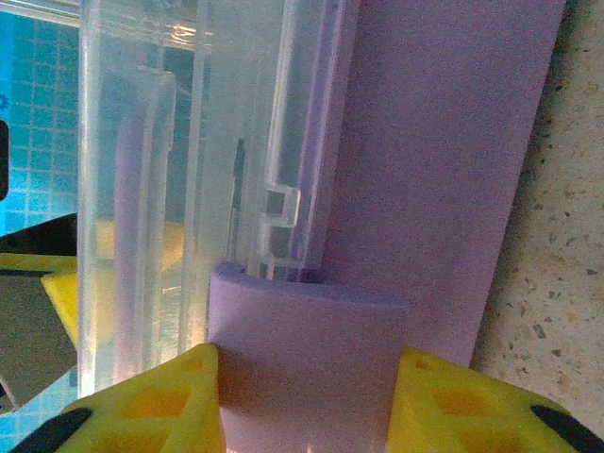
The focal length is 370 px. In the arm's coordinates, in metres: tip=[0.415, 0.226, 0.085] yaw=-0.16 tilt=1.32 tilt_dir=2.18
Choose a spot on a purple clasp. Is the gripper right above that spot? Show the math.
Purple clasp: pixel (307, 359)
Spot straight below the gripper: (532, 360)
Error right in the picture ~ 0.013 m (measured parallel to the ground, though from here the point appears left of the landing spot)
Error up in the picture ~ 0.002 m
Picture right, in the arm's axes = (cos(yaw), sin(yaw)) = (cos(-0.16), sin(-0.16)) = (0.987, -0.159)
Picture up, in the arm's axes = (-sin(yaw), cos(yaw)) = (0.159, 0.987)
Move = error right * picture right + error up * picture up = 0.013 * (0.987, -0.159) + 0.002 * (0.159, 0.987) = (0.013, 0.000) m
Goal = tip + move = (0.415, 0.226) + (0.013, 0.000) = (0.428, 0.226) m
Distance to move = sqrt(0.013**2 + 0.000**2) = 0.013 m
Lined up (within 0.02 m)? 0.013 < 0.02, so yes
